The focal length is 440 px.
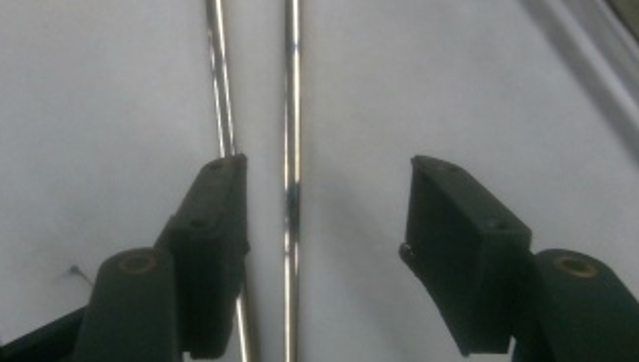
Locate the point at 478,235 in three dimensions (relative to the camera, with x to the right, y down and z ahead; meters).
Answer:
(0.026, 0.009, 0.074)

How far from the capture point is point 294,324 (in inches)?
5.73

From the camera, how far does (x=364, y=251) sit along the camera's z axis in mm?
147

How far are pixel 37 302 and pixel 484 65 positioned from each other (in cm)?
16.6

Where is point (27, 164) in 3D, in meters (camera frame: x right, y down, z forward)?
(-0.095, -0.005, 0.136)

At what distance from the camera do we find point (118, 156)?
13.9 cm

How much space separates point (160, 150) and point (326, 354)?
8.6cm

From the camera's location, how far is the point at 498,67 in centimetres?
15.0

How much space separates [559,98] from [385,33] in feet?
0.21

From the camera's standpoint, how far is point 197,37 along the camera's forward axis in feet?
0.46

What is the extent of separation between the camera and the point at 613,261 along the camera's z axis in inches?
6.12

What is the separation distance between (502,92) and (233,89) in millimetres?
90

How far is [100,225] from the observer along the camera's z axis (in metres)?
0.14

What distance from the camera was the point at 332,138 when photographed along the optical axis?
0.477ft

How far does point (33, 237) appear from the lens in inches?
5.37

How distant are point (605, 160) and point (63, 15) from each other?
0.19m

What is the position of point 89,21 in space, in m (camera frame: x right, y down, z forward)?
(-0.076, -0.053, 0.137)

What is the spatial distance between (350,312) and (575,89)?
0.11 metres
